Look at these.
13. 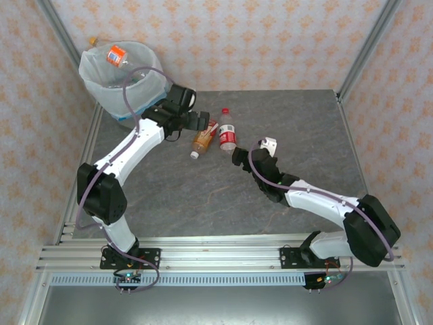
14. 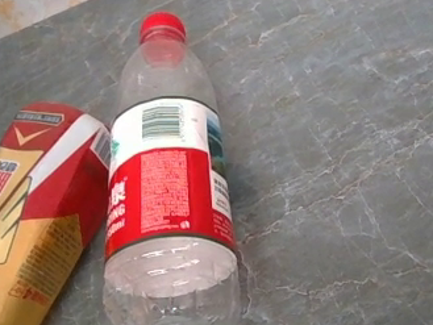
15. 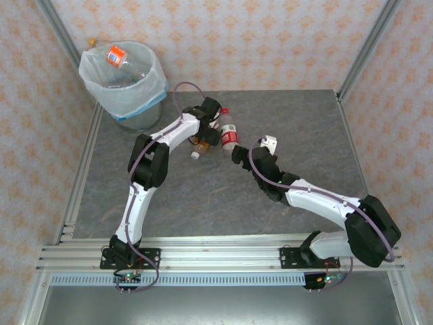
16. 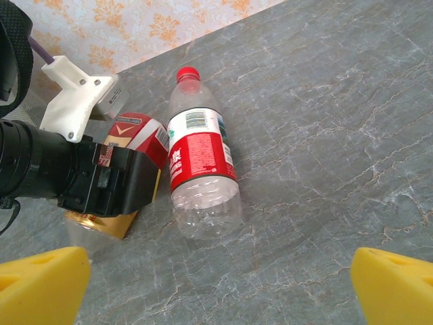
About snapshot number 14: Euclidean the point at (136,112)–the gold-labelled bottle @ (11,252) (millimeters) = 99
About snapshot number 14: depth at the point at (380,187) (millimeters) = 264
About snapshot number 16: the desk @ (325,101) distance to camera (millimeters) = 295
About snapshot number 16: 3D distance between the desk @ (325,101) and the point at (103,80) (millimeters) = 233
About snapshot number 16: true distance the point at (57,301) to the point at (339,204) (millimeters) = 218
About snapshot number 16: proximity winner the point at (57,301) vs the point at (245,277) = point at (57,301)
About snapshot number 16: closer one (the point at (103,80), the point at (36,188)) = point at (36,188)
